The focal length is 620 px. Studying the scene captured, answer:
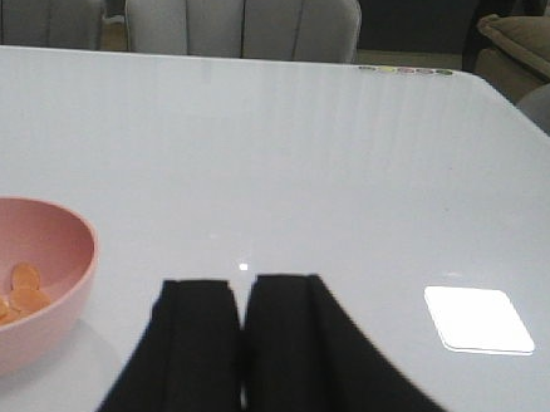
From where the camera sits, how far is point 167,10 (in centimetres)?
122.0

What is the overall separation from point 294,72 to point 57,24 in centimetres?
65.6

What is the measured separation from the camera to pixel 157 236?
1.546ft

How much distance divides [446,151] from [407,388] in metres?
0.61

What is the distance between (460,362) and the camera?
39.0 centimetres

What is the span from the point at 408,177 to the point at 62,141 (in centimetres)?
34.3

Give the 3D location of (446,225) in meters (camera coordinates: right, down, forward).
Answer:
(0.142, 0.015, 0.532)

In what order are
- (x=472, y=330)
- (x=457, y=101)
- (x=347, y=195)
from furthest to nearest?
(x=457, y=101), (x=347, y=195), (x=472, y=330)

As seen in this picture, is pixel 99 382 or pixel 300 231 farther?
pixel 300 231

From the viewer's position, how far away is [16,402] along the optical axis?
32.4 cm

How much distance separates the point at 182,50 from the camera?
4.164 feet

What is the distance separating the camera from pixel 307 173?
59.0cm

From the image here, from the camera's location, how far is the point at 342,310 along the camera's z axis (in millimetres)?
103

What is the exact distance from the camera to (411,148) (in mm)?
665

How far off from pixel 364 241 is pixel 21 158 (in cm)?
32.3

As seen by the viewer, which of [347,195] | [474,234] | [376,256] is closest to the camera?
[376,256]

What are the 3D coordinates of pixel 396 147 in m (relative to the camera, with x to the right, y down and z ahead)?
(0.128, -0.062, 0.665)

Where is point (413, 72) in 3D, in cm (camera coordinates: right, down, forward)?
(20.1, -19.4, 90.4)

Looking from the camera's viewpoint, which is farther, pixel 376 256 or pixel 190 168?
pixel 190 168

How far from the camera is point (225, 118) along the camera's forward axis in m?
0.70

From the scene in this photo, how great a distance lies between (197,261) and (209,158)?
6.93 inches

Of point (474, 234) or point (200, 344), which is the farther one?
point (474, 234)

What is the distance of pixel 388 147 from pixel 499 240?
0.18 metres
